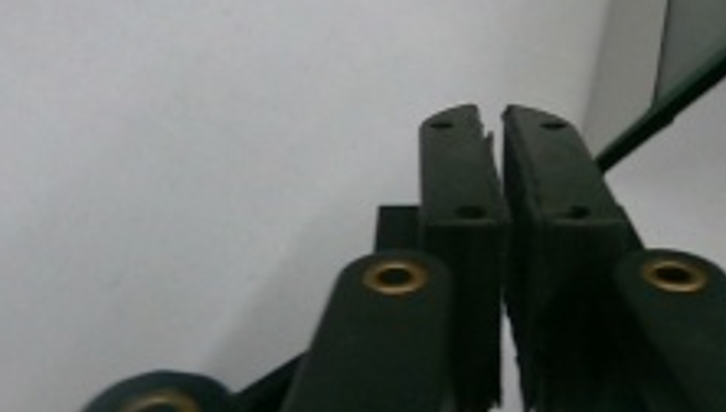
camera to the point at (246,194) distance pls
155 millimetres
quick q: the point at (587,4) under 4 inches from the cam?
no
